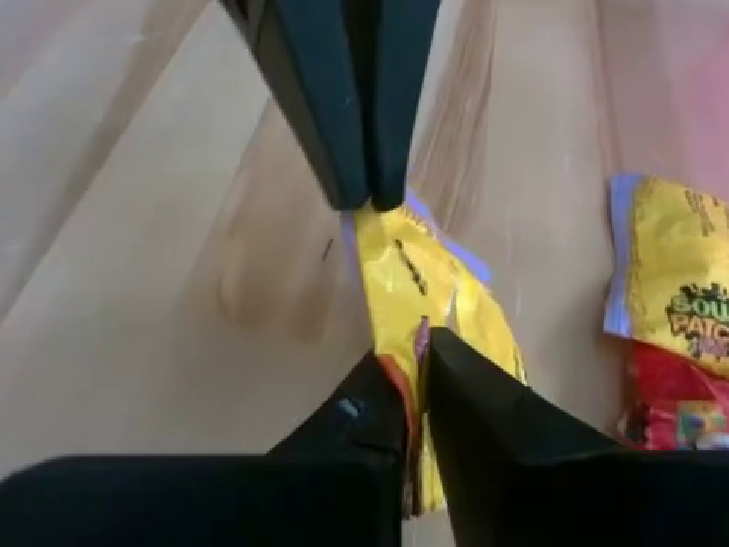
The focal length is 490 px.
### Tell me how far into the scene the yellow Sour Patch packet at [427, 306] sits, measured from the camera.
Measured from the camera, the yellow Sour Patch packet at [427, 306] is 105 millimeters away.

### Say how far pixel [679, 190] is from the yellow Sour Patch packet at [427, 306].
Pixel [679, 190] and the yellow Sour Patch packet at [427, 306] sit about 126 millimeters from each other.

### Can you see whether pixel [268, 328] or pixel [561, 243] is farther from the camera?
Between pixel [268, 328] and pixel [561, 243], the more distant from the lens is pixel [561, 243].

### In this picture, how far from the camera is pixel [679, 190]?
From the lens, pixel [679, 190] is about 173 millimeters away.

